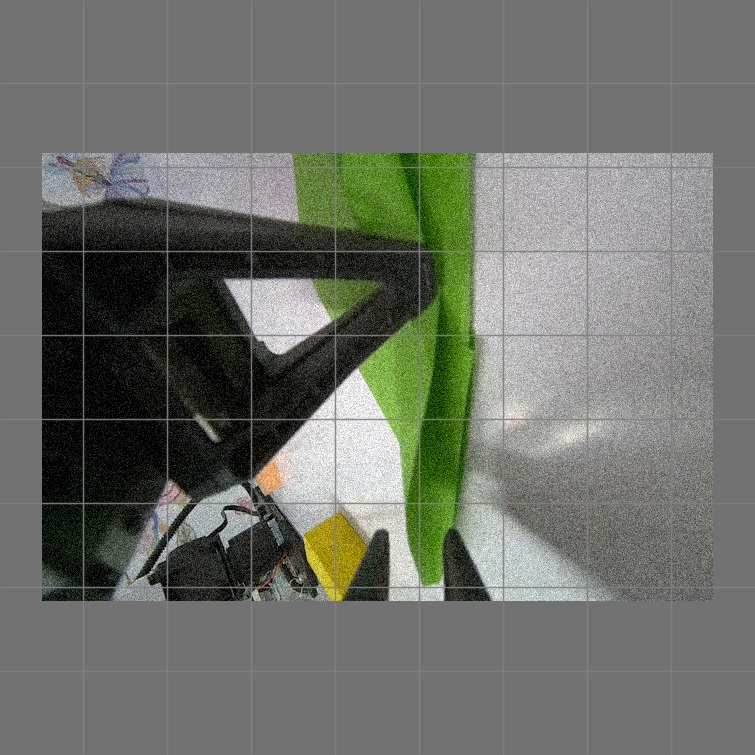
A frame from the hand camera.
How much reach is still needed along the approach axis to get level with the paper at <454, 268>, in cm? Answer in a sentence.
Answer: The paper at <454, 268> is 2.7 centimeters ahead.
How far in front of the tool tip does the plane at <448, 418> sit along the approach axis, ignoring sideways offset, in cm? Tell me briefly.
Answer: Estimated 2.3 centimeters.
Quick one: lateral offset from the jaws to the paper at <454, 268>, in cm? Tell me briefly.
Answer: Estimate: 1.3 centimeters right.
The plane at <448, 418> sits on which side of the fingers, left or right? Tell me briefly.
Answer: Should be right.
